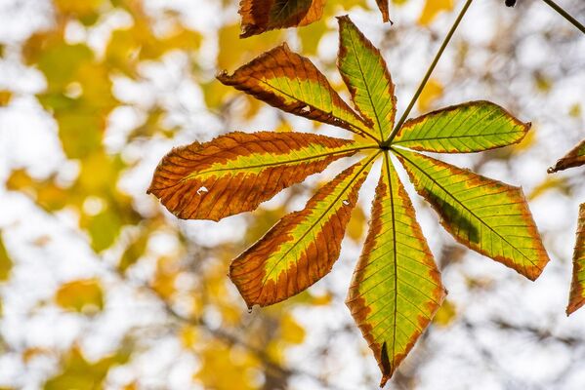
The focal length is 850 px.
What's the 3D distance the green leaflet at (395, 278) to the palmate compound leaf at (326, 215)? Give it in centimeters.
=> approximately 6.6 cm
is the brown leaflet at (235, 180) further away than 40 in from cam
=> no
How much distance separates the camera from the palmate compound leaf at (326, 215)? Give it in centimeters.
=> approximately 61.0 cm
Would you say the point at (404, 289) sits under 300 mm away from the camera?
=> no
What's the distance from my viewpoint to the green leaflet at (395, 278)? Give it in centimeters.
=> approximately 60.3 cm
